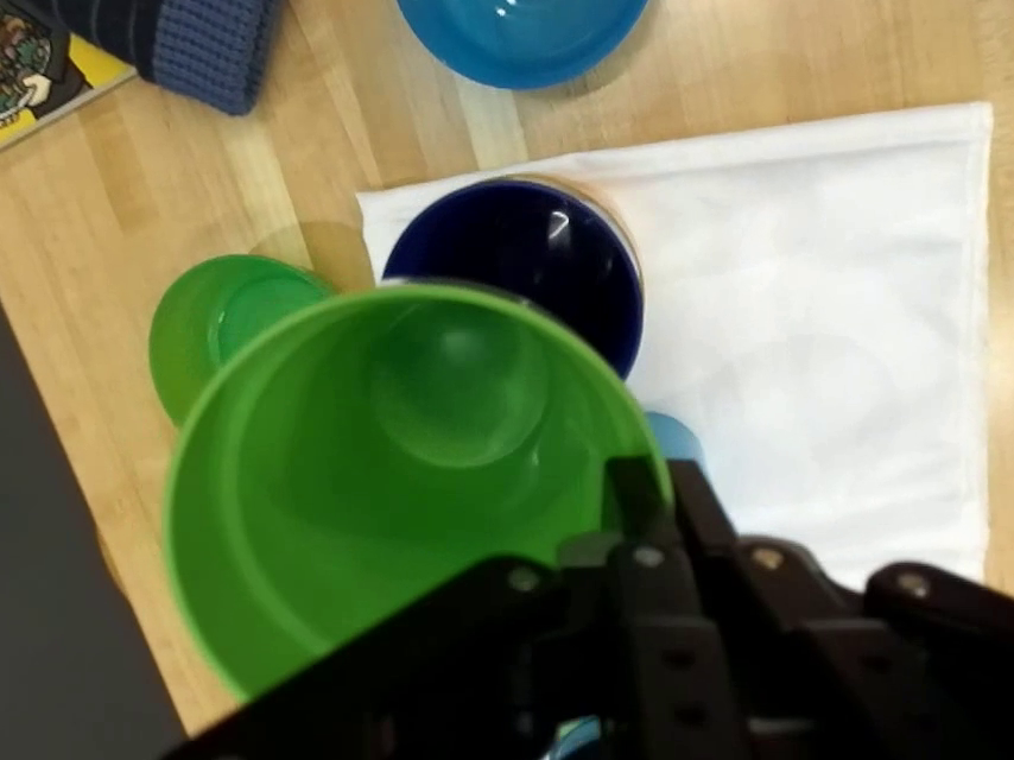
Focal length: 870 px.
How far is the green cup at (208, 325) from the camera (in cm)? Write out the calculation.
Physical span ~ 9.4 cm
Opposite edges: (152, 374), (282, 263)
Span in the image = sqrt((282 - 152)**2 + (374 - 263)**2) = 171 px
Depth = focal length * physical span / span in the image = 870 * 9.4 / 171 = 47.8 cm
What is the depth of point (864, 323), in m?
0.439
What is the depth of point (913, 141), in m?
0.402
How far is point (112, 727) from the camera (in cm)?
197.0
